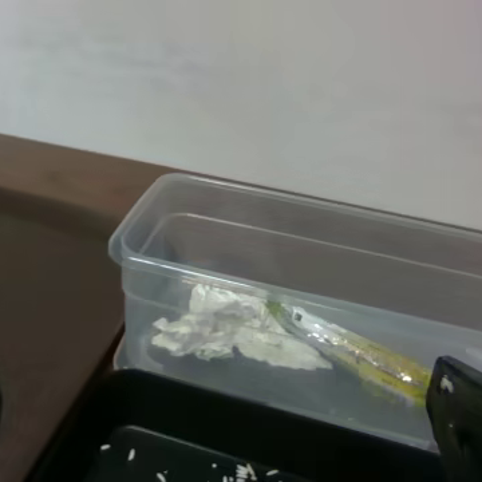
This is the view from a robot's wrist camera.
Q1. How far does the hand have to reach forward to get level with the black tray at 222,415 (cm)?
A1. 11.5 cm

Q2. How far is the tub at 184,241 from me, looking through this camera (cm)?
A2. 35.8 cm

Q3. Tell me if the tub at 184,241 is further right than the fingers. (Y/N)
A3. N

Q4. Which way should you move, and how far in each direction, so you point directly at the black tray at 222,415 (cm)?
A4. 1.0 cm right / 12.7 cm down

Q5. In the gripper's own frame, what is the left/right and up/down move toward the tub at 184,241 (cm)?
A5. 1.9 cm left / 7.9 cm down

